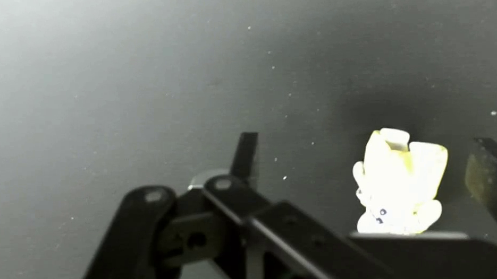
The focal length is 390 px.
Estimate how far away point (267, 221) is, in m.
0.091
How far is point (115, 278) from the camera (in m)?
0.080
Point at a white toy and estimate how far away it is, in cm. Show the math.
Pixel: (399, 170)
Endpoints: (354, 178), (438, 187)
Apparent size = sqrt((438 - 354)**2 + (187 - 178)**2) = 84 px
True size ~ 4.4 cm
Depth = focal length * true size / apparent size = 390 * 4.4 / 84 = 20.4 cm
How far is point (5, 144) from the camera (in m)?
0.241
